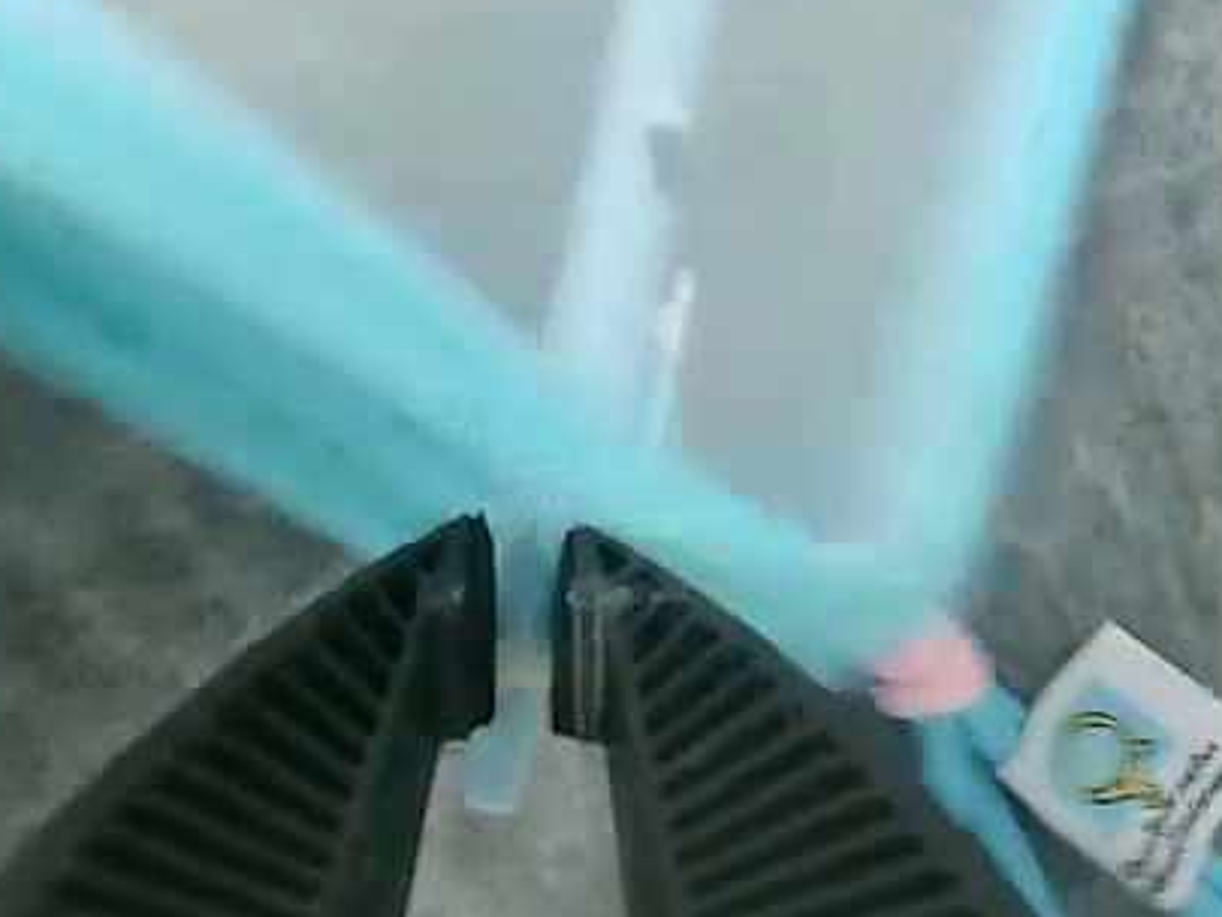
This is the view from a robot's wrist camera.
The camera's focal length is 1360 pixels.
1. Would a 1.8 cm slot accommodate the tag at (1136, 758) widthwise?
no
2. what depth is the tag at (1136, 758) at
approximately 19.7 cm
